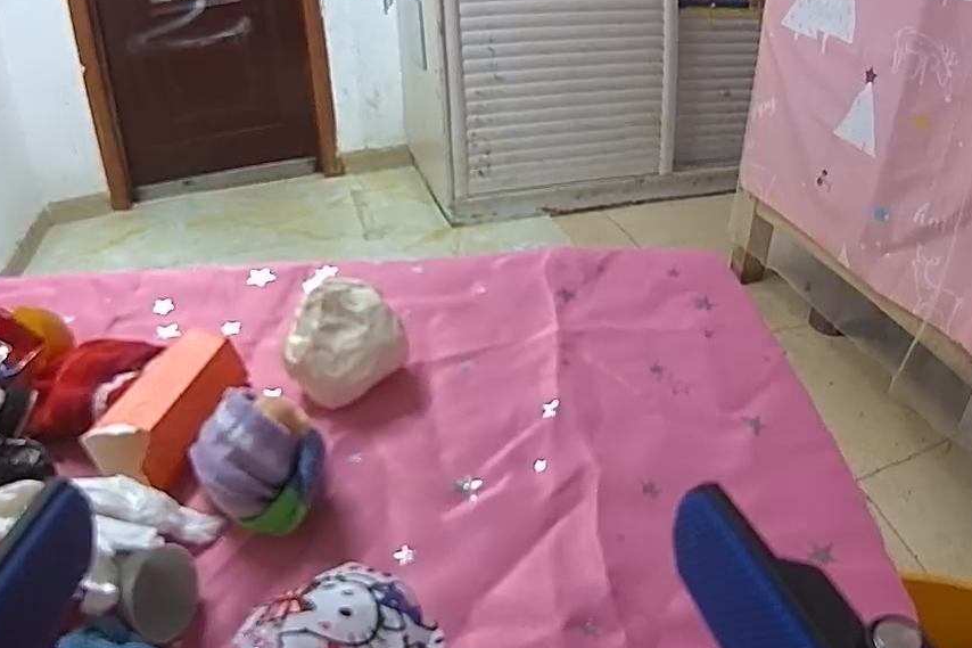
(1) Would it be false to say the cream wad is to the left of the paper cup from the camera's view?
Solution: yes
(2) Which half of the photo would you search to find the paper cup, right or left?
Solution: left
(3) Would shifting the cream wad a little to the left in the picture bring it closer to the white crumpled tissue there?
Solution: yes
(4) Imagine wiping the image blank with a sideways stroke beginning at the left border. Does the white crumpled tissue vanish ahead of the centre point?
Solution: yes
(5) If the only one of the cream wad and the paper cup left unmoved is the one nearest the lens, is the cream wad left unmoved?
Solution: no
